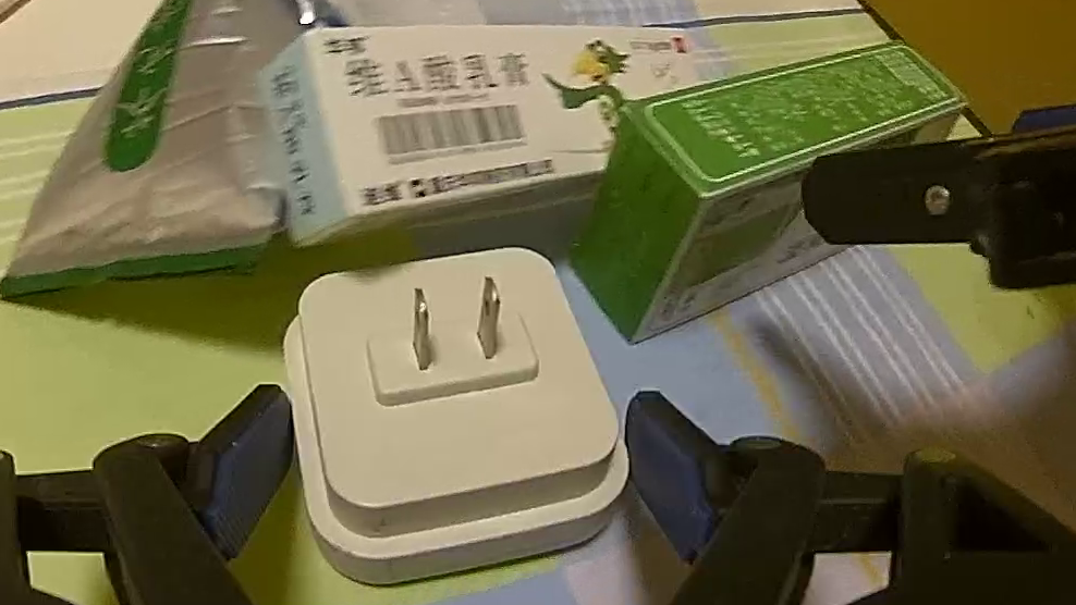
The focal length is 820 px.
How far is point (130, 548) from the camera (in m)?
0.07
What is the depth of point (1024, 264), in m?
0.10
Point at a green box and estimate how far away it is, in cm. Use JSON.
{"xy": [750, 189], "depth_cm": 16.6}
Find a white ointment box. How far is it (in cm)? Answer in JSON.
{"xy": [456, 122], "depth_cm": 16.6}
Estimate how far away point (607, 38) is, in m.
0.20
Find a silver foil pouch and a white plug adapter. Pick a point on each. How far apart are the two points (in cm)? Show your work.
Silver foil pouch: at (185, 145), depth ≈ 17.5 cm
White plug adapter: at (456, 417), depth ≈ 13.7 cm
Difference across the image ≈ 7.9 cm
Depth difference = 17.5 - 13.7 = 3.8 cm
Straight-line distance = √(difference across the image² + depth difference²) = √(7.9² + 3.8²) = 8.8 cm
